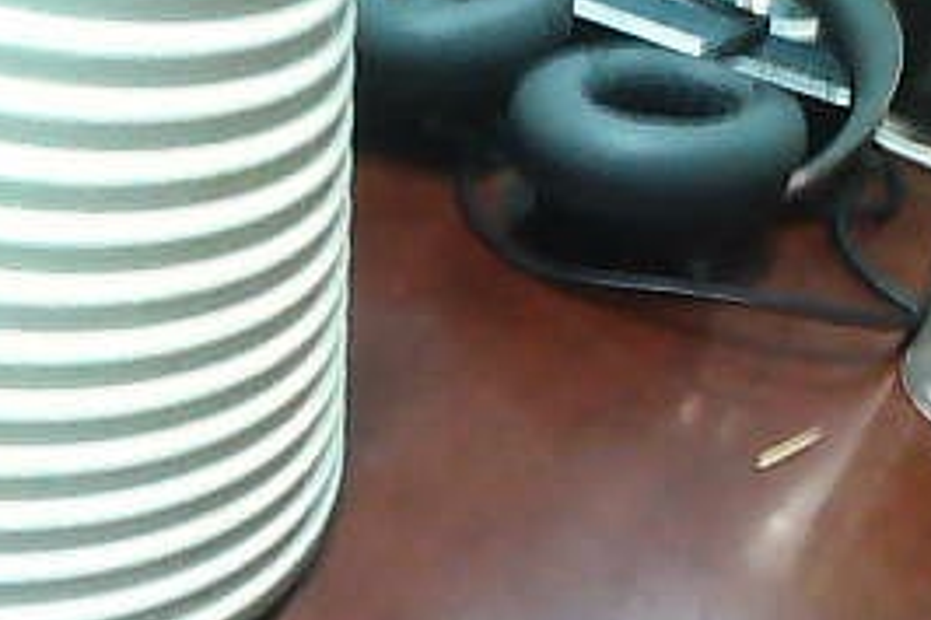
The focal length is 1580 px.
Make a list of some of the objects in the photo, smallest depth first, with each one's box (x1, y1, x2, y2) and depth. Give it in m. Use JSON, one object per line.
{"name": "black cable", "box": [455, 154, 906, 333], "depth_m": 0.455}
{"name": "black cable", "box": [826, 151, 928, 333], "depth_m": 0.526}

